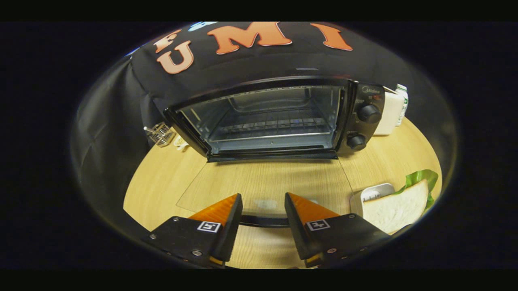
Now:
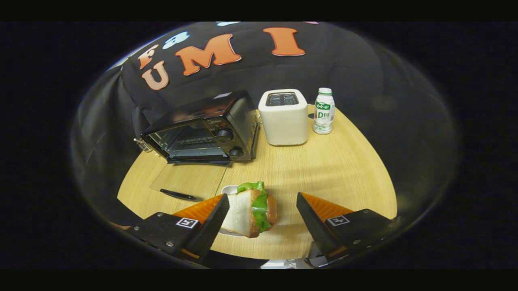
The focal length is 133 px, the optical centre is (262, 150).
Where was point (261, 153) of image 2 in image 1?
hidden
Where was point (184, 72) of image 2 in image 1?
[218, 51]
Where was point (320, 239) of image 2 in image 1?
on the gripper
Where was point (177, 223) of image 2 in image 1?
on the gripper
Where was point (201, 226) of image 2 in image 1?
on the gripper
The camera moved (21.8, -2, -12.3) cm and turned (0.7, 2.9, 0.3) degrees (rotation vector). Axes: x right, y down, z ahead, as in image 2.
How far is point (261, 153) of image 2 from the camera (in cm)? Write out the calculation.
In image 1: hidden, so can't triangulate
Depth by eye ~ 39.0 cm
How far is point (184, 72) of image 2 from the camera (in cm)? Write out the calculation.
In image 1: (218, 51)
Lens distortion: too large to triangulate
Depth by eye ~ 55.7 cm
